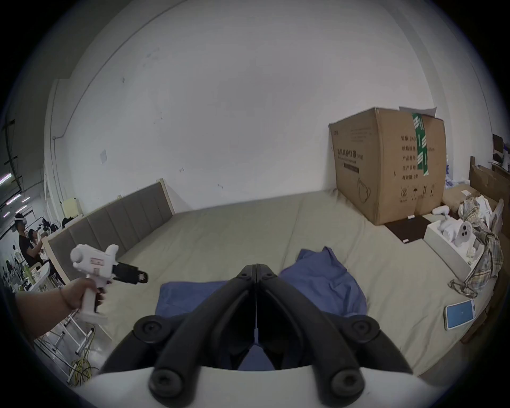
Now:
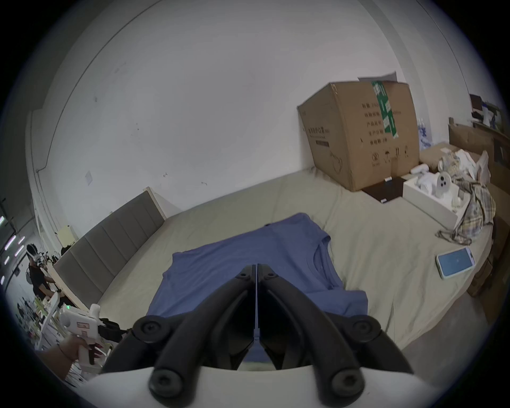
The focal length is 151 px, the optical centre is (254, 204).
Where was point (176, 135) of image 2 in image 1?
[200, 131]
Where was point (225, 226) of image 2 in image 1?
[237, 238]
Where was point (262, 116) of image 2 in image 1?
[293, 128]
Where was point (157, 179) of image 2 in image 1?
[172, 172]
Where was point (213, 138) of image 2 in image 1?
[238, 141]
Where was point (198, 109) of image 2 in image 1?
[227, 108]
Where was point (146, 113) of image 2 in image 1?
[173, 102]
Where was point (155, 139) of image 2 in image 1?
[178, 131]
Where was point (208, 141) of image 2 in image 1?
[232, 144]
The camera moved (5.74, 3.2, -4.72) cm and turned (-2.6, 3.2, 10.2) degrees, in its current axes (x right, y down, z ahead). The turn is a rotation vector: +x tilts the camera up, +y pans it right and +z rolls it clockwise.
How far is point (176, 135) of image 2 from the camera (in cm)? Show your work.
Same point in image 1: (200, 131)
Lens distortion: too large to triangulate
Estimated depth: about 108.1 cm
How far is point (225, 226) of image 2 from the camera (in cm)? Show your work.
Same point in image 1: (237, 238)
Lens distortion: small
With the camera's turn undone = (237, 238) rotated by (2.6, -3.2, -10.2) degrees = (234, 234)
Parallax in x = 234 - 225 = 9 px, too small to triangulate
Estimated depth: about 75.0 cm
